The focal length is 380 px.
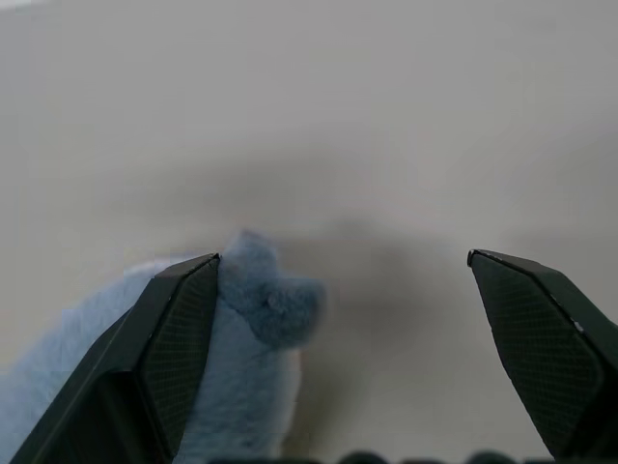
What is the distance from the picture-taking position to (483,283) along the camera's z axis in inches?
3.87

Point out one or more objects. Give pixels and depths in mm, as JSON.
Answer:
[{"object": "toy", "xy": [256, 330], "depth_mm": 93}]

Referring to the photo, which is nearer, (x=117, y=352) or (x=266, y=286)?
(x=117, y=352)

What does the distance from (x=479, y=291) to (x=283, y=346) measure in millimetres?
54

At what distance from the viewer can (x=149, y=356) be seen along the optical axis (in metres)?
0.062

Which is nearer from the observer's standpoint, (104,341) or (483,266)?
(104,341)

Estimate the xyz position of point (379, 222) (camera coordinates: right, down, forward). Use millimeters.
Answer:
(28, -3, 139)

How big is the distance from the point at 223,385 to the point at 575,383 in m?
0.069

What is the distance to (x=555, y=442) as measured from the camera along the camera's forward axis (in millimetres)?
69

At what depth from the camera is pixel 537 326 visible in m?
0.074

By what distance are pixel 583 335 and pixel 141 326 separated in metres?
0.075

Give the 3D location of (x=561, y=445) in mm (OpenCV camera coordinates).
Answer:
(46, 38, 68)

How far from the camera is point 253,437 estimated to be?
0.281ft

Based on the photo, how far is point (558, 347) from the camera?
0.068m

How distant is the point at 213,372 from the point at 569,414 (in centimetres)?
7.0

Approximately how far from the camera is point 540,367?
0.073 meters

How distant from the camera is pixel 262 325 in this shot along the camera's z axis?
9.3 cm
